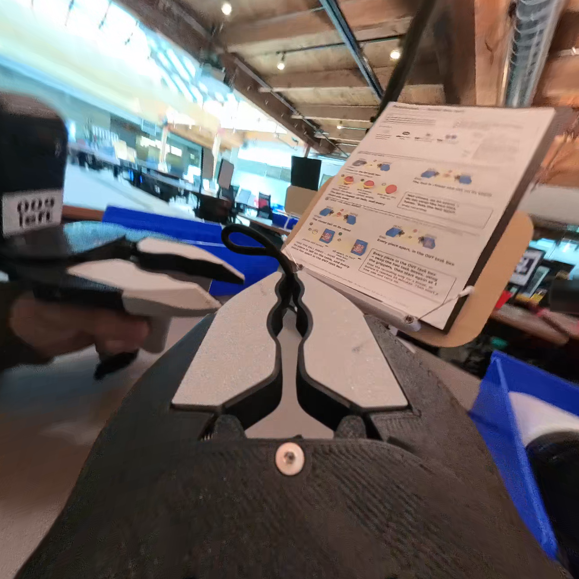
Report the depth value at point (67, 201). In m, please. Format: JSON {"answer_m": 0.613}
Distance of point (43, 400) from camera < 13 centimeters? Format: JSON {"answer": false}
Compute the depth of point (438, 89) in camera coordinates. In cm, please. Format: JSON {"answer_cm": 398.4}
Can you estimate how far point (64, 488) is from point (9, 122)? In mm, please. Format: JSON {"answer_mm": 210}
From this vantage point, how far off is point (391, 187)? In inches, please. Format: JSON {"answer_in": 17.0}
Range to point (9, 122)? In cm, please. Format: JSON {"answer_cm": 13.0}
